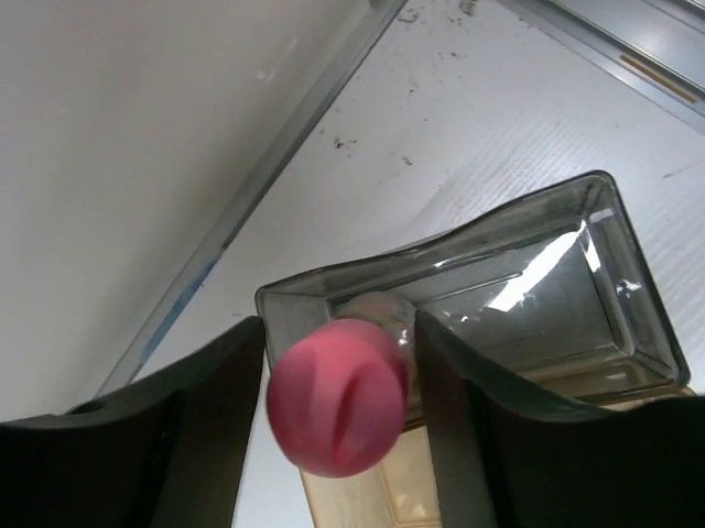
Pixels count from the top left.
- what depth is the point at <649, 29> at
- The camera is 217 mm from the point at <649, 29>.
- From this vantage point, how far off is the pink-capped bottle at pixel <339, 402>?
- Its depth is about 111 mm.
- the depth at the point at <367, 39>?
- About 267 mm from the camera.
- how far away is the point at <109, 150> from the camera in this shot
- Roughly 213 mm from the viewpoint.
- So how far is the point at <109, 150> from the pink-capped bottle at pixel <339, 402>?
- About 181 mm, straight-line.
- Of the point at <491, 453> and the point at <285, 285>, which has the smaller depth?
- Looks like the point at <491, 453>.
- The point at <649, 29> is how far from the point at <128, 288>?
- About 344 mm apart.
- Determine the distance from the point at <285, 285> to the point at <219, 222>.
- It's about 123 mm.
